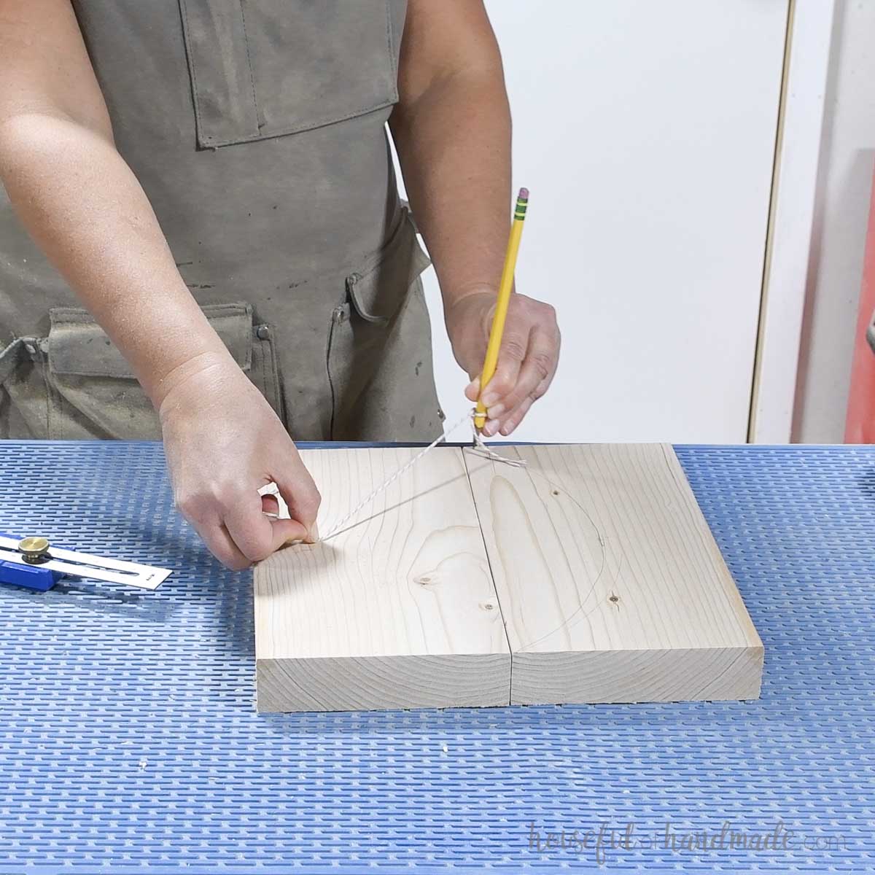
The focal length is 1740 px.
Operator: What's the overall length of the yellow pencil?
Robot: around 6.7 in
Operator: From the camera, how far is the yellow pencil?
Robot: around 47.2 in
